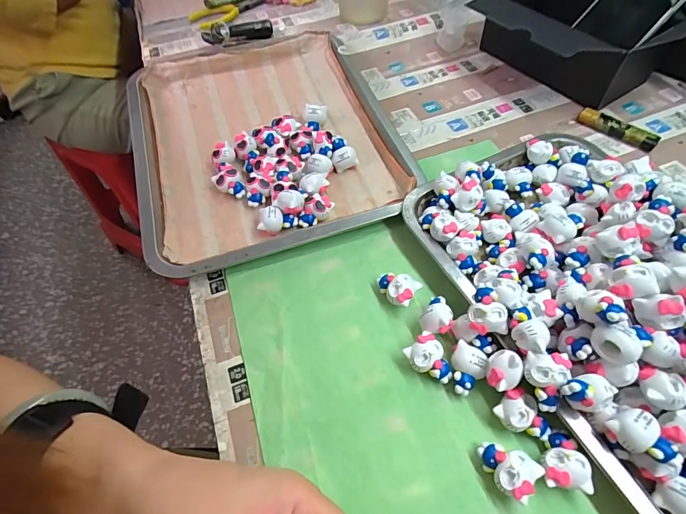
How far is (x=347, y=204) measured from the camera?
379 millimetres

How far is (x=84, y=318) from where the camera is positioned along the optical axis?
121.6 centimetres

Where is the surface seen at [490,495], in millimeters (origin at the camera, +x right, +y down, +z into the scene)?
(90, 145, 233)

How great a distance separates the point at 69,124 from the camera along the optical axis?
0.85 m

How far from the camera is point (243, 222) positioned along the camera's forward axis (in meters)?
0.37

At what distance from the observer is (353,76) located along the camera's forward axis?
18.82 inches

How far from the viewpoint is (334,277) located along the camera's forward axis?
0.33 metres

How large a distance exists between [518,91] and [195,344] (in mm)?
1040

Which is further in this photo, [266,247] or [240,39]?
[240,39]

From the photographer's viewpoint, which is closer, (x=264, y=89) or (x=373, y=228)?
(x=373, y=228)

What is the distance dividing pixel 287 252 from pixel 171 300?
103.7cm

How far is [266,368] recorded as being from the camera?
0.29 m

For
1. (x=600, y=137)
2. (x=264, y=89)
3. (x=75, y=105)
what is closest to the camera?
(x=600, y=137)

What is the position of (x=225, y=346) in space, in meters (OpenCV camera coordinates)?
(-0.091, 0.070, 0.302)

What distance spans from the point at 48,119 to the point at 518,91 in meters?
0.94

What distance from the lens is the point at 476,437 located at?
0.829ft

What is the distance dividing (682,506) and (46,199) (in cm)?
201.9

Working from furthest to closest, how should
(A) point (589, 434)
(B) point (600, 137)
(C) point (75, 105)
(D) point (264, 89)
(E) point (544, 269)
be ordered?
(C) point (75, 105) → (D) point (264, 89) → (B) point (600, 137) → (E) point (544, 269) → (A) point (589, 434)

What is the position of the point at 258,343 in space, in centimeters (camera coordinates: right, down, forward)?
(-6.5, 6.7, 29.8)

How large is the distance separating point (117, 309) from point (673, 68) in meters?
1.40

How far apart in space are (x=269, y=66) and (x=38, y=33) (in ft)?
1.72

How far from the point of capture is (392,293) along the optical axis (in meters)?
0.30

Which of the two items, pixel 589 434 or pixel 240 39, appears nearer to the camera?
pixel 589 434
